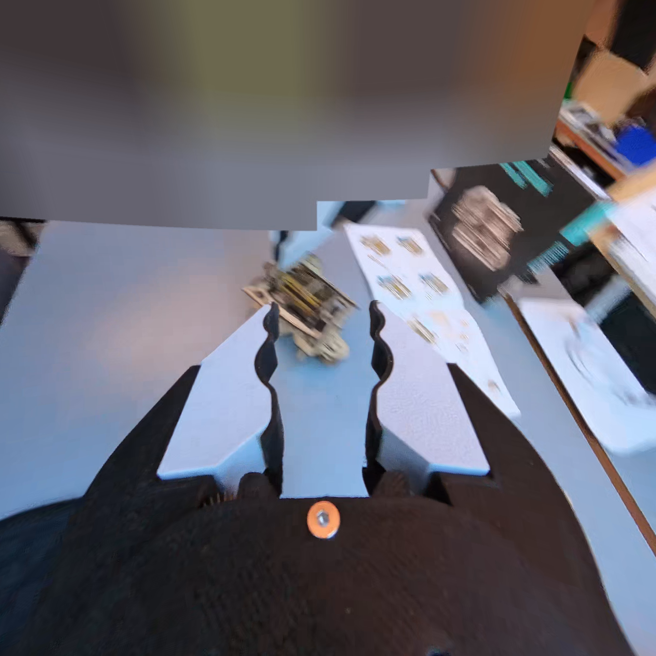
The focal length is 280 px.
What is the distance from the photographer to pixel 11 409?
0.193 metres

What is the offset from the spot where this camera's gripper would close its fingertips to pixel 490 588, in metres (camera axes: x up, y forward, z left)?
(-0.053, -0.111, -0.027)

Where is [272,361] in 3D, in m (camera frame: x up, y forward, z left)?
(-0.013, 0.107, 0.022)

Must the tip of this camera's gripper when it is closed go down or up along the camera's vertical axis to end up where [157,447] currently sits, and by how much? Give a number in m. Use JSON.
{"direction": "down", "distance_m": 0.042}

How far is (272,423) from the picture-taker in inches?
2.87

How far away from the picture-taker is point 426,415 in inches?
2.93

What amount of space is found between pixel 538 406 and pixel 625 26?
212.7cm

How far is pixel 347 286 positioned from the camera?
350 mm

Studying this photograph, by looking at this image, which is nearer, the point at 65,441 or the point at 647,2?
the point at 65,441

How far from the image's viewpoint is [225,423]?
0.238 ft

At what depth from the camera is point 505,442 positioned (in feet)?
0.222

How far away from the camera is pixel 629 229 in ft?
1.027

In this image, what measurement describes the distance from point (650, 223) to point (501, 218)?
0.143 metres

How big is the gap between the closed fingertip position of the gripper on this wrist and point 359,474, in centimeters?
16.8

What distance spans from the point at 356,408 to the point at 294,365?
2.96 inches

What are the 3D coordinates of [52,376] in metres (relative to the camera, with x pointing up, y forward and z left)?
(-0.037, 0.209, 0.210)

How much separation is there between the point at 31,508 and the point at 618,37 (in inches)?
99.20

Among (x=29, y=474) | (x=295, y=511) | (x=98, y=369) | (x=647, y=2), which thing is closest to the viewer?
(x=295, y=511)

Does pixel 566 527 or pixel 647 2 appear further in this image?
pixel 647 2

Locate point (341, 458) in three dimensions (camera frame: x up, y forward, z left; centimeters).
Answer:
(-11.5, 24.3, -1.2)

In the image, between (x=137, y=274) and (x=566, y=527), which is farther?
(x=137, y=274)

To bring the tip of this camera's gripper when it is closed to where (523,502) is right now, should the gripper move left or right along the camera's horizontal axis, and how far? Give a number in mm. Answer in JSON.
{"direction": "right", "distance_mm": 41}

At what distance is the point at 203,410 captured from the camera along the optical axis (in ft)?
0.250

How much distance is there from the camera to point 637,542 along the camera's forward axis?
28.8cm

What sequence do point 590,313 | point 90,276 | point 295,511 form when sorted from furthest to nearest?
point 590,313 → point 90,276 → point 295,511

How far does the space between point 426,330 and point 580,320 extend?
0.304 meters
